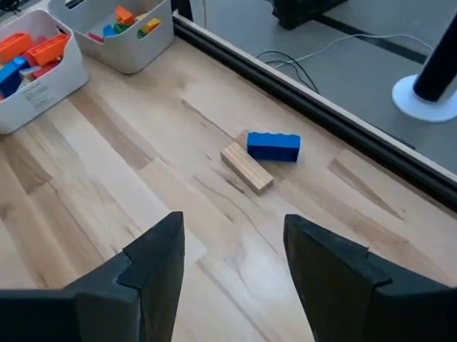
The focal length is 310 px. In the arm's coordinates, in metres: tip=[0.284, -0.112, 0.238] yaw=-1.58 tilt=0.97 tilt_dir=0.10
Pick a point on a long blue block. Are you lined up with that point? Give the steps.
Long blue block: at (270, 146)
Where the gripper would land, going straight down: (252, 327)
Gap right in the picture ≈ 0.038 m
Gap up in the picture ≈ 0.195 m
Picture right, in the arm's axes = (cos(yaw), sin(yaw)) = (cos(-1.58), sin(-1.58)) = (-0.009, -1.000)
Picture up, in the arm's axes = (-sin(yaw), cos(yaw)) = (1.000, -0.009)
Move = gap right × picture right + gap up × picture up = 0.038 × (-0.009, -1.000) + 0.195 × (1.000, -0.009) = (0.195, -0.040) m
New position = tip + move = (0.284, -0.112) + (0.195, -0.040) = (0.479, -0.152) m
Length of the move = √(0.195² + (-0.040)²) = 0.199 m
Lined up (within 0.02 m)? 0.199 ≥ 0.02, so no
